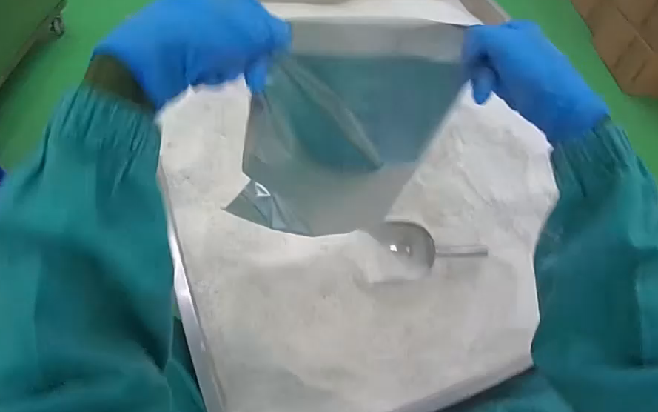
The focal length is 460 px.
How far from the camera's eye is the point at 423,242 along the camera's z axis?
67.0cm

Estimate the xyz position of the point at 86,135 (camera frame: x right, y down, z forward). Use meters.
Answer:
(-0.112, -0.036, 0.190)

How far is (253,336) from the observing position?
534mm

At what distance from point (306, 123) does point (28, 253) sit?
22.0 centimetres

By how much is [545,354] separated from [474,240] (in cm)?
37.4

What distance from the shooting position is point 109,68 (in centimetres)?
19.9

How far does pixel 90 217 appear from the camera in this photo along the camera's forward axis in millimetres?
194

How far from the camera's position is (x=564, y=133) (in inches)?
11.38

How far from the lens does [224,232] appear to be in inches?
23.81

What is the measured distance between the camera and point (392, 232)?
671 millimetres

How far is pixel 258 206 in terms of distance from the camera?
1.561 feet

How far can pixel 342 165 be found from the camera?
0.371m

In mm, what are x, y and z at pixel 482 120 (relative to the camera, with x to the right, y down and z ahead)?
(230, -132, 651)

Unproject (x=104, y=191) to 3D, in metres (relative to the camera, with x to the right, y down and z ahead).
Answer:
(-0.108, -0.009, 0.201)
